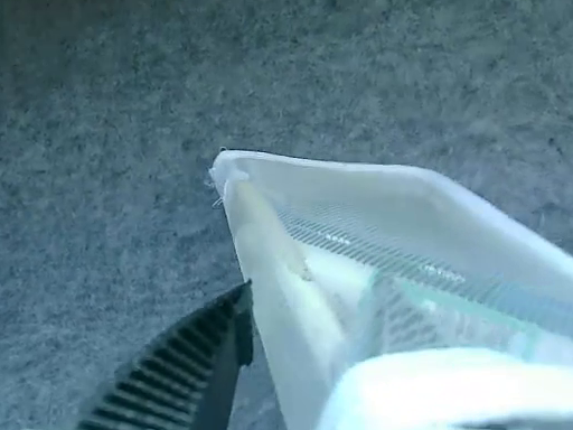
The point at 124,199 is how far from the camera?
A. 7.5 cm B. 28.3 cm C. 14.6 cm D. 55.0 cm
B
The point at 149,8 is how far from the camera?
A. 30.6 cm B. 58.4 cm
A
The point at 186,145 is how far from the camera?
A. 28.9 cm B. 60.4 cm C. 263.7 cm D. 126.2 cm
A
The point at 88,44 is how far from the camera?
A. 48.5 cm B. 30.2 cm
B
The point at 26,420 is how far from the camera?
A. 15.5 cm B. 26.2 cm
B
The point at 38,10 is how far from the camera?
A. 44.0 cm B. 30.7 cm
B
